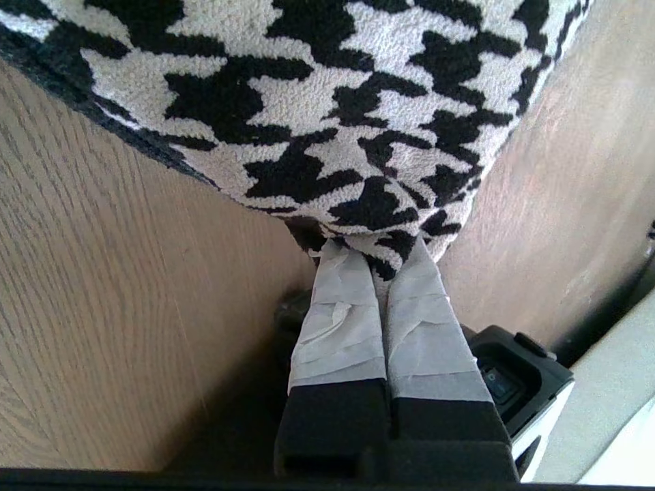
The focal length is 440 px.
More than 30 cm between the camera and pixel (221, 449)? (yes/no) Yes.
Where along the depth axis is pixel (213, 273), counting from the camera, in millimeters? 453 mm.
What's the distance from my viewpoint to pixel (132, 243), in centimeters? 37.9 cm.
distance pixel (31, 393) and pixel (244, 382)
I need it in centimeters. 25.0 cm.
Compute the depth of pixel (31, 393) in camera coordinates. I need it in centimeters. 38.7 cm.
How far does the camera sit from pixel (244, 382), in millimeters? 578 mm.
